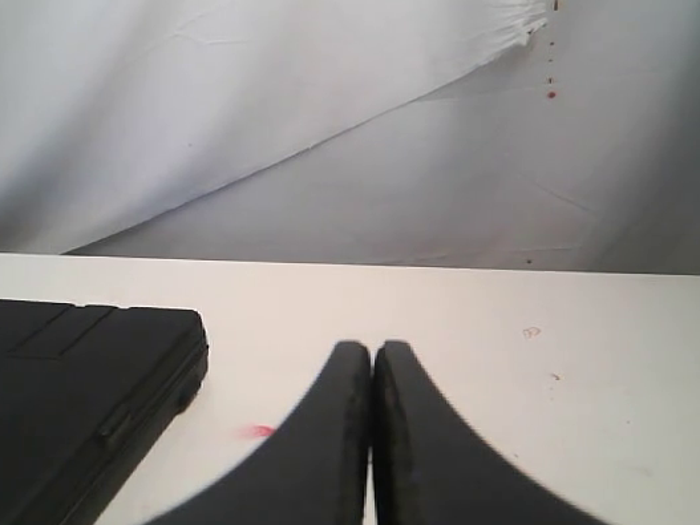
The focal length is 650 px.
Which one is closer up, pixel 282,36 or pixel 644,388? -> Pixel 644,388.
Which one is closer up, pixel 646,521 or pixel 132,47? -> Pixel 646,521.
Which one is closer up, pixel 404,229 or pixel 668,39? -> Pixel 668,39.
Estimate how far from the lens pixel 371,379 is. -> 10.1 cm.
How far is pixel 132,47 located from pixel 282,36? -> 20.7 cm.
